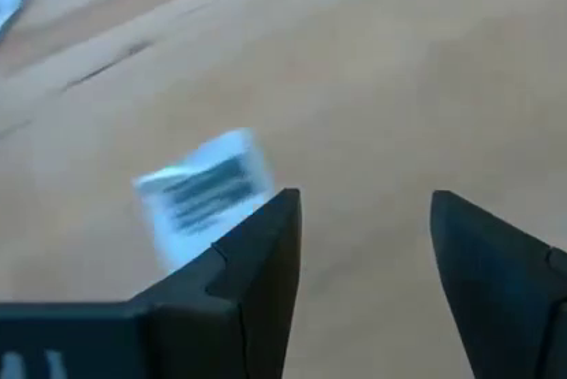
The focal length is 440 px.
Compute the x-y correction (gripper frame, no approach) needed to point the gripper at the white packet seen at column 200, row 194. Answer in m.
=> 0.065 meters to the left, 0.029 meters down
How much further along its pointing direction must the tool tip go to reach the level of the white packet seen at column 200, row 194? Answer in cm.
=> 6.7 centimeters
